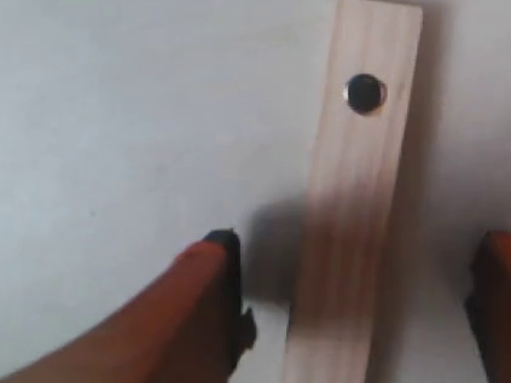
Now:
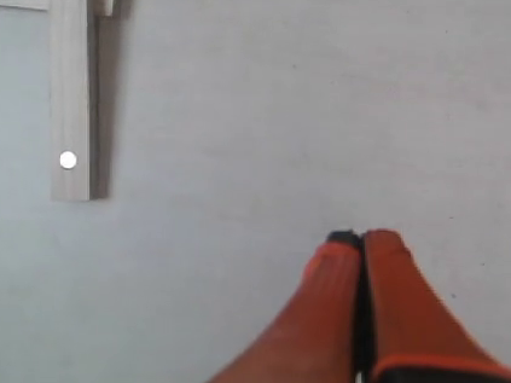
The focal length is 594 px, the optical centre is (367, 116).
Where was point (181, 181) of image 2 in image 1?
[247, 105]
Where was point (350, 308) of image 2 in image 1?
on the gripper
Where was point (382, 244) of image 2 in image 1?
on the gripper
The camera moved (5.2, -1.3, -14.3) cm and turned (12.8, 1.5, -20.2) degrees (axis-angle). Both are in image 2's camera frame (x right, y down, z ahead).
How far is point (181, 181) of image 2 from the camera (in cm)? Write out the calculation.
In image 1: (247, 105)
Lens distortion: small
Without the rotation = (247, 105) rotated by (-12.8, -1.5, 20.2) degrees = (217, 192)
Disparity in x = 217 - 181 = 36 px
Pixels from centre = 217 - 367 = -150 px
Depth = (focal length * move right - pixels from centre * move ahead) / disparity = (594 * 5.2 - (-150) * (-14.3)) / 36 = (3088.8 - 2145) / 36 = 943.8 / 36 = 26.2 cm
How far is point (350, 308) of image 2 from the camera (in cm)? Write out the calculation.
In image 1: it moves with the camera, so can't triangulate
Depth by eye ≈ 8.8 cm
